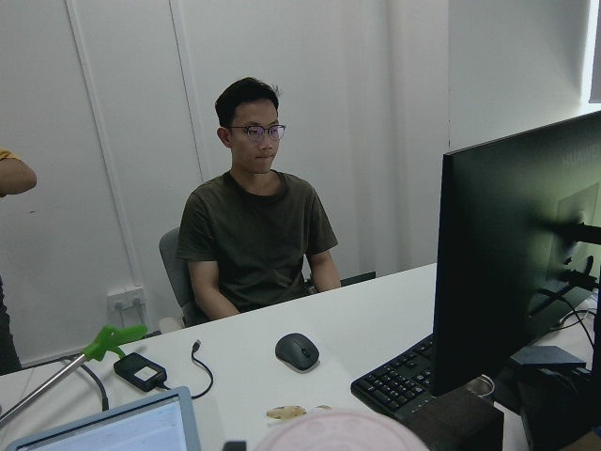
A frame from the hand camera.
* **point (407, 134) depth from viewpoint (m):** 2.04
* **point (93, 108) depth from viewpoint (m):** 1.94
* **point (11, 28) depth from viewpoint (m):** 1.77
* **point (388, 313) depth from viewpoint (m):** 1.01
